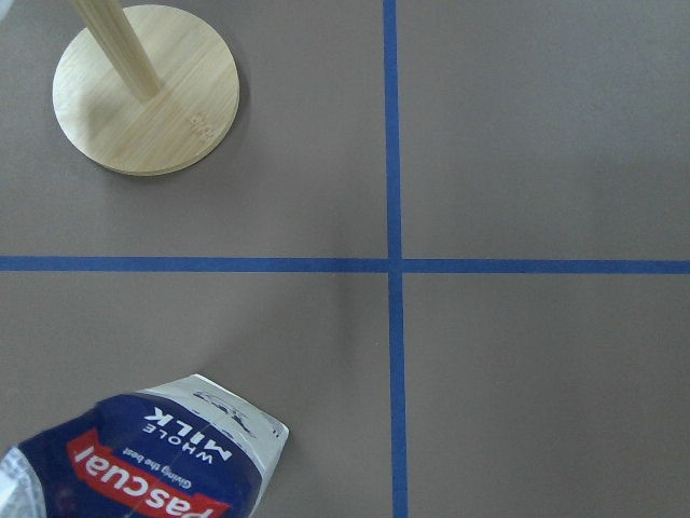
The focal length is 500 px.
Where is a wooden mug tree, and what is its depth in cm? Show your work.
Position in the image: (147, 81)
Edge pixels: (54, 76), (237, 103)
Apparent span = √((237 - 54)² + (103 - 76)²) = 185 px
Actual span ≈ 13.3 cm
Depth = focal length · actual span / apparent span = 500 · 13.3 / 185 = 35.9 cm
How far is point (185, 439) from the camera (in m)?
0.195
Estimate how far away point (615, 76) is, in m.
0.383
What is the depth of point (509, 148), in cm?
37.0
